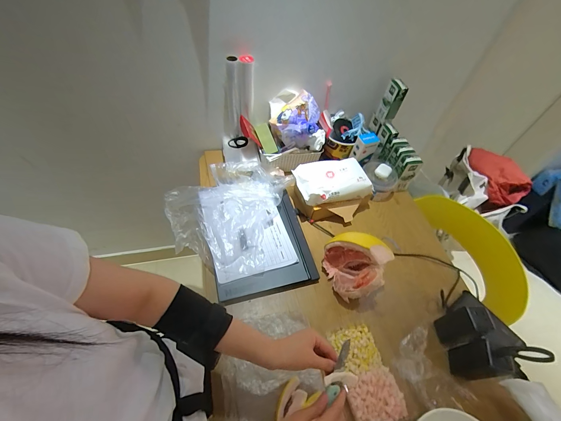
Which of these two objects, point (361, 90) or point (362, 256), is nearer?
point (362, 256)

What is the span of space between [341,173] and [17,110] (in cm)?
89.8

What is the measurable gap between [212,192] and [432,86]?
864mm

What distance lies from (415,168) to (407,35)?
0.386 meters

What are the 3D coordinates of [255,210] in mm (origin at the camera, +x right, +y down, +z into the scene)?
(-66, 1, 719)

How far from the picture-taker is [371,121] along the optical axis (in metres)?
1.002

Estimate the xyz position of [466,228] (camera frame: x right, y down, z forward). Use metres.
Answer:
(0.613, 0.058, 0.891)

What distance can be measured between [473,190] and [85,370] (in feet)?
4.590

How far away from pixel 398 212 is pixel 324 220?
263mm

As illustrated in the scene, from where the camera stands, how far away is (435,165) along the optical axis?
4.471ft

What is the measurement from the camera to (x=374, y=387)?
55.6 centimetres

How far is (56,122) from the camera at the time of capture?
2.532 feet

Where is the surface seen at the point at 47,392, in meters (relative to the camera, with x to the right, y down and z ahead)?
(-0.168, 0.132, 0.195)

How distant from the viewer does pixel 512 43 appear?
0.952 m

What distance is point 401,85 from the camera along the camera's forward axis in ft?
2.708

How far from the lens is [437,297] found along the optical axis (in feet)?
2.361

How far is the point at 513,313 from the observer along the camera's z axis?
73.9 centimetres

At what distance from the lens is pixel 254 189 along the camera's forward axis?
77.0 cm

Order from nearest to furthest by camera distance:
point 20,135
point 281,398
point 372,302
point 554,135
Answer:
point 281,398 → point 372,302 → point 20,135 → point 554,135

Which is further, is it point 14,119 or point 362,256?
point 14,119

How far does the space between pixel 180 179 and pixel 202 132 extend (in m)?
0.266

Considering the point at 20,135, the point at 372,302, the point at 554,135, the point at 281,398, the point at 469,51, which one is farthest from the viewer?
the point at 554,135

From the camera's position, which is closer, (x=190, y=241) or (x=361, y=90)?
(x=190, y=241)
